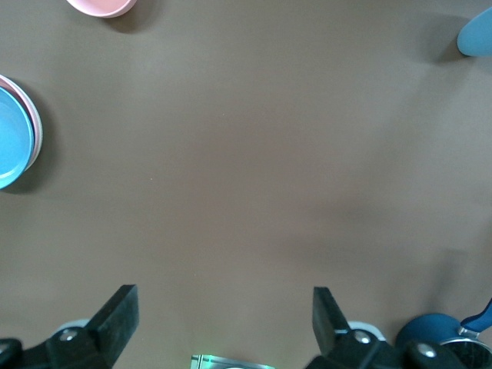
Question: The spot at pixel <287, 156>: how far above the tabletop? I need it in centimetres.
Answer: around 0.0 centimeters

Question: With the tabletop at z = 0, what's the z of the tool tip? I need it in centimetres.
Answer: around 41.7 centimeters

